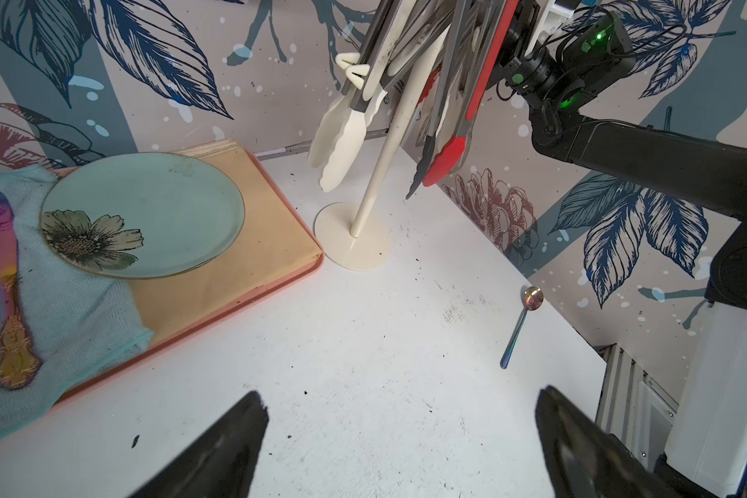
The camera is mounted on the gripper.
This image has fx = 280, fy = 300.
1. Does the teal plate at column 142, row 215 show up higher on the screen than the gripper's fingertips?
Yep
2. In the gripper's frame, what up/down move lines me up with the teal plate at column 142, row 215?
Down: 4.4 centimetres
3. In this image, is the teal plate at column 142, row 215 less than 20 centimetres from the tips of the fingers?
Nope
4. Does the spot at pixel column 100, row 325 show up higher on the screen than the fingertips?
Yep
